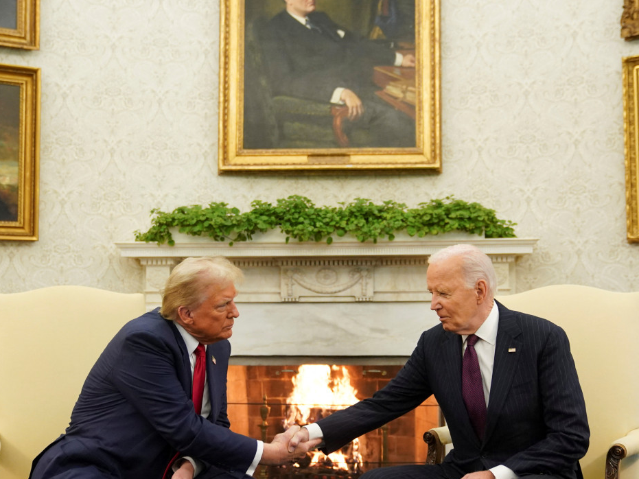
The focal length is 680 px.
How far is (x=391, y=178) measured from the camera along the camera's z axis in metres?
5.17

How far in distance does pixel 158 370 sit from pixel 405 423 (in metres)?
2.85

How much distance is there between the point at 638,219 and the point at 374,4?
98.4 inches

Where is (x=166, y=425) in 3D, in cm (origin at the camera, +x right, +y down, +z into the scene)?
(-55, 66, 243)

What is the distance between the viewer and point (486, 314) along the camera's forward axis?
2696mm

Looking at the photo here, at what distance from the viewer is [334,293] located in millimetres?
4798

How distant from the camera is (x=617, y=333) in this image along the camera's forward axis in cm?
294

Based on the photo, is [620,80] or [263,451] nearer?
[263,451]

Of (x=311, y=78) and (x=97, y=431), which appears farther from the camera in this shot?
(x=311, y=78)

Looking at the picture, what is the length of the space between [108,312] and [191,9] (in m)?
2.95

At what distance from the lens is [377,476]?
2.59m

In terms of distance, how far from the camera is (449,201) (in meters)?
5.01

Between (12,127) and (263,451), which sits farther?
(12,127)

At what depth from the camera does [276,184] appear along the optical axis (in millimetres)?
5204

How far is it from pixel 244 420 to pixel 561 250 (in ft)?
8.54

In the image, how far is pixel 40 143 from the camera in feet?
16.7

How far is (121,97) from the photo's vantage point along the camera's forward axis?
522 centimetres

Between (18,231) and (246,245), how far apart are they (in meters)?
1.70

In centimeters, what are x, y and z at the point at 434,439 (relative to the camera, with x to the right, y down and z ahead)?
(50, 87, 295)

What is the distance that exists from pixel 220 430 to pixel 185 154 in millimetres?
3072

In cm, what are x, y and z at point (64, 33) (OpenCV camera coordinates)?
(-193, -155, 520)
